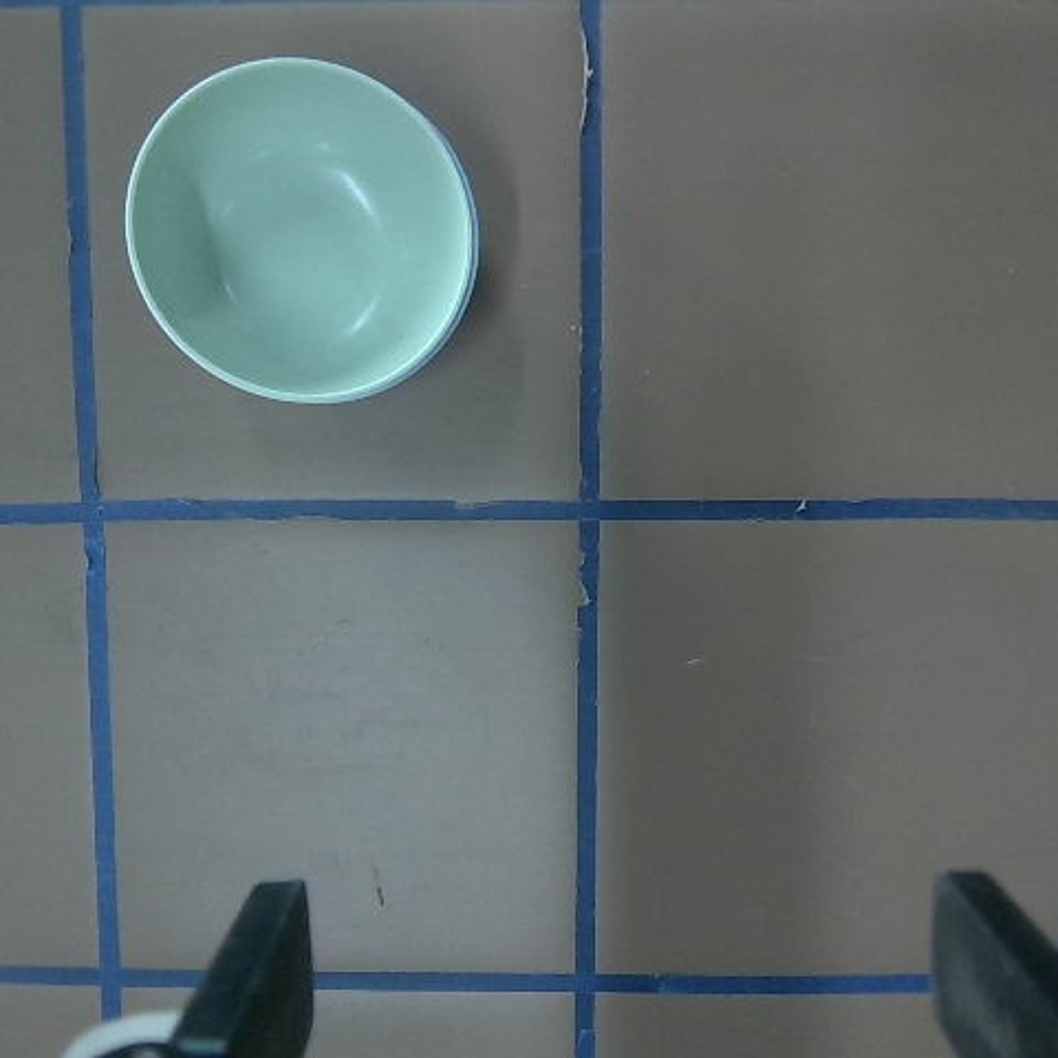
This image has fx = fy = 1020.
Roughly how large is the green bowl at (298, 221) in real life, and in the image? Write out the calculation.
True size: about 14.1 cm
Edges: (126, 230), (477, 230)
Size in the image = 477 - 126 = 351 px
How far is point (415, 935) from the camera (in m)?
0.513
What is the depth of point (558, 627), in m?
0.496
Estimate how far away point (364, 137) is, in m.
0.440
